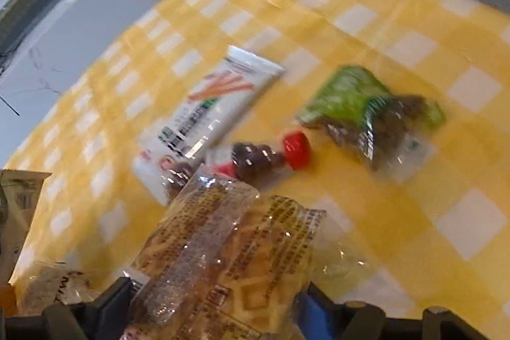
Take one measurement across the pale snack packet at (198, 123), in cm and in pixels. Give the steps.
Real size ≈ 13.2 cm
Edges: (144, 185), (257, 56)
Apparent size = √((257 − 144)² + (185 − 56)²) = 171 px
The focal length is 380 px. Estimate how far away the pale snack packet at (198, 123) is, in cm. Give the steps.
Depth = focal length × real size / apparent size = 380 × 13.2 / 171 = 29.3 cm
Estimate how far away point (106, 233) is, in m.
0.287
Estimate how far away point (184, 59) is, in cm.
33.9
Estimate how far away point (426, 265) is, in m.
0.150
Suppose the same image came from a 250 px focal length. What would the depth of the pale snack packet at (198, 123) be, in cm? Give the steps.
Depth = focal length × real size / apparent size = 250 × 13.2 / 171 = 19.3 cm
